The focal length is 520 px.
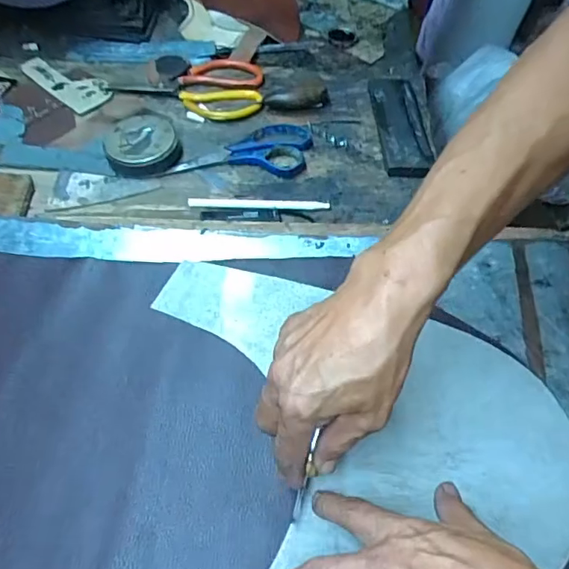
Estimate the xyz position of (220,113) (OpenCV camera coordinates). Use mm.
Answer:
(-74, -198, 600)

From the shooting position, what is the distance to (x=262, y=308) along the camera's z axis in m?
0.44

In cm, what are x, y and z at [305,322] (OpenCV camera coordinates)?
(1.3, 2.4, 32.3)

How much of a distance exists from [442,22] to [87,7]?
4.294 ft

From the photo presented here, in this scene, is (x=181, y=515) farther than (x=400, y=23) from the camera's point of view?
No

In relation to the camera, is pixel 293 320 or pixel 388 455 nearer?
pixel 293 320

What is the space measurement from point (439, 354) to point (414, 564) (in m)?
0.17

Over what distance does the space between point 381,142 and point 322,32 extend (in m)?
0.24

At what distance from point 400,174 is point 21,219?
15.05 inches

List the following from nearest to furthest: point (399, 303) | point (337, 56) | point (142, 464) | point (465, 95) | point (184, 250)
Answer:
point (399, 303) < point (142, 464) < point (184, 250) < point (337, 56) < point (465, 95)

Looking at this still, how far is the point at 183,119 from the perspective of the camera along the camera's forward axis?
59.8 centimetres

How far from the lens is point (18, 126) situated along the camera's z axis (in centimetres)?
58.1

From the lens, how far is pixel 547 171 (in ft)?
1.04

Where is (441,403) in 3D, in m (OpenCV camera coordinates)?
(0.119, 0.091, 0.393)

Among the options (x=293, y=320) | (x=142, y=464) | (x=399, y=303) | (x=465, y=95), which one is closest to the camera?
(x=399, y=303)

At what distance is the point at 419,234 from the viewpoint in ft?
0.97

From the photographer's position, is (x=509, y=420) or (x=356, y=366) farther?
(x=509, y=420)

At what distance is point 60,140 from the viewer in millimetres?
580

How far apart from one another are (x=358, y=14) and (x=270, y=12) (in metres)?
0.13

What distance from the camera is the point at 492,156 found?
0.30m

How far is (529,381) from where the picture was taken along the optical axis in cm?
39.9

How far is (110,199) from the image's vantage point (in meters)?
0.54

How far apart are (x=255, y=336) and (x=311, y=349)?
5.15 inches
